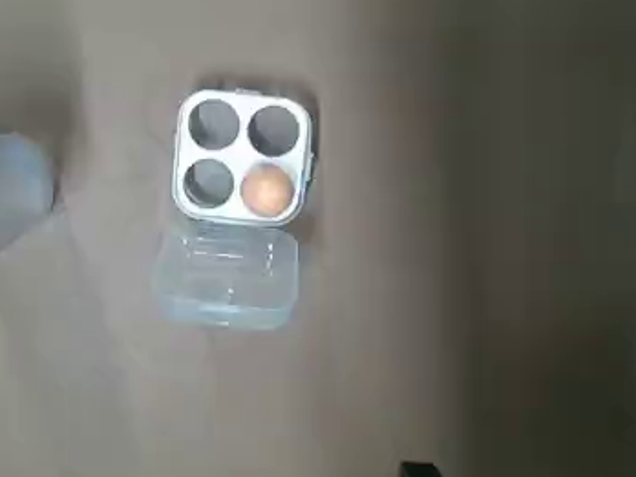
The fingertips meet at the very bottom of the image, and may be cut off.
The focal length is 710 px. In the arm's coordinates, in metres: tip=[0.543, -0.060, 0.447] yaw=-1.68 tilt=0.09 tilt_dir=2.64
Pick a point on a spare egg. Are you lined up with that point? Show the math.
Spare egg: pixel (269, 187)
Going straight down, the gripper lands at: (248, 196)
Gap right in the image ~ 0.015 m
Gap up in the image ~ 0.008 m
Image right, in the arm's axes = (cos(yaw), sin(yaw)) = (cos(-1.68), sin(-1.68)) = (-0.109, -0.994)
Image up, in the arm's axes = (-sin(yaw), cos(yaw)) = (0.994, -0.109)
Move = gap right * image right + gap up * image up = 0.015 * (-0.109, -0.994) + 0.008 * (0.994, -0.109) = (0.006, -0.016) m
New position = tip + move = (0.543, -0.060) + (0.006, -0.016) = (0.549, -0.076) m
Length of the move = sqrt(0.006**2 + (-0.016)**2) = 0.017 m
Lined up (within 0.02 m)? 0.017 < 0.02, so yes
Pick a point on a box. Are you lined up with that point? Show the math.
Box: pixel (243, 106)
Going straight down, the gripper lands at: (248, 196)
Gap right in the image ~ -0.005 m
Gap up in the image ~ 0.069 m
Image right, in the arm's axes = (cos(yaw), sin(yaw)) = (cos(-1.68), sin(-1.68)) = (-0.109, -0.994)
Image up, in the arm's axes = (-sin(yaw), cos(yaw)) = (0.994, -0.109)
Move = gap right * image right + gap up * image up = -0.005 * (-0.109, -0.994) + 0.069 * (0.994, -0.109) = (0.069, -0.003) m
New position = tip + move = (0.543, -0.060) + (0.069, -0.003) = (0.612, -0.063) m
Length of the move = sqrt(0.069**2 + (-0.003)**2) = 0.069 m
Lined up (within 0.02 m)? 0.069 >= 0.02, so no
